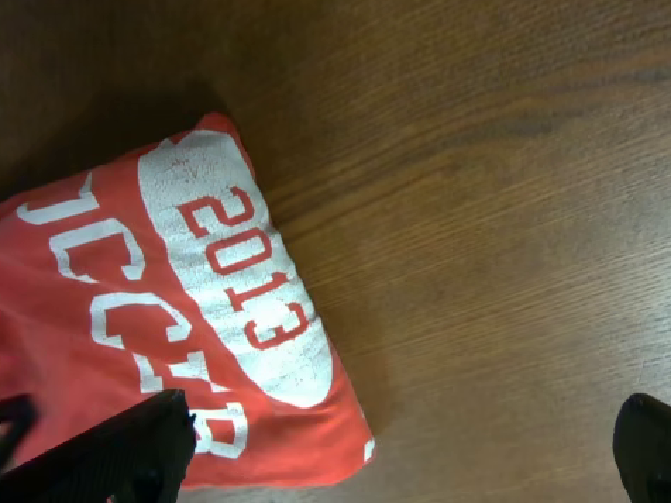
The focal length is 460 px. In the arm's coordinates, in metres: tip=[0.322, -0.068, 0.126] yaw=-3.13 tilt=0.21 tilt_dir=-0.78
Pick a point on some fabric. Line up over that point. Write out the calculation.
Fabric: pixel (133, 297)
Spot straight below the gripper: (447, 243)
Offset right in the image: about -0.139 m
Offset up in the image: about -0.019 m
Image right, in the arm's axes = (cos(yaw), sin(yaw)) = (cos(-3.13), sin(-3.13)) = (-1.000, -0.012)
Image up, in the arm's axes = (-sin(yaw), cos(yaw)) = (0.012, -1.000)
Move = offset right * image right + offset up * image up = -0.139 * (-1.000, -0.012) + (-0.019) * (0.012, -1.000) = (0.139, 0.021) m
New position = tip + move = (0.322, -0.068) + (0.139, 0.021) = (0.461, -0.047) m
Length of the move = sqrt(0.139^2 + 0.021^2) = 0.141 m
Lined up before the move (within 0.02 m)? 0.141 >= 0.02, so no
